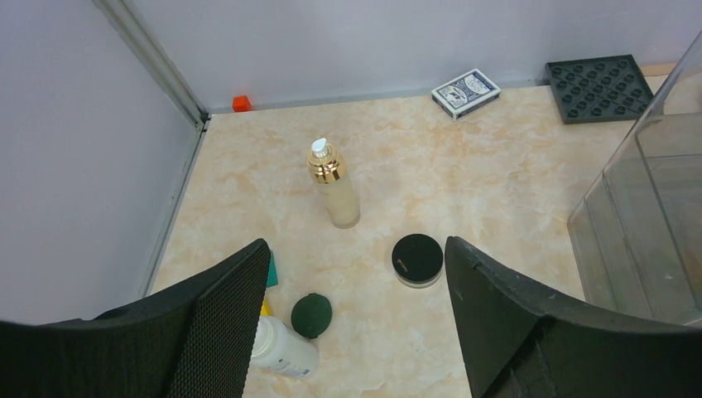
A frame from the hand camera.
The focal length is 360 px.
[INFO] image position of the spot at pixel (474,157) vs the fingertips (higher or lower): higher
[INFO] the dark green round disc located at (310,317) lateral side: left
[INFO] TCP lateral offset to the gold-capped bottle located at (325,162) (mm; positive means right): -34
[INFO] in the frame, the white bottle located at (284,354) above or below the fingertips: below
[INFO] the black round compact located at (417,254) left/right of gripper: right
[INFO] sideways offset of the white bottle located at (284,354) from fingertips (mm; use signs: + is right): -65
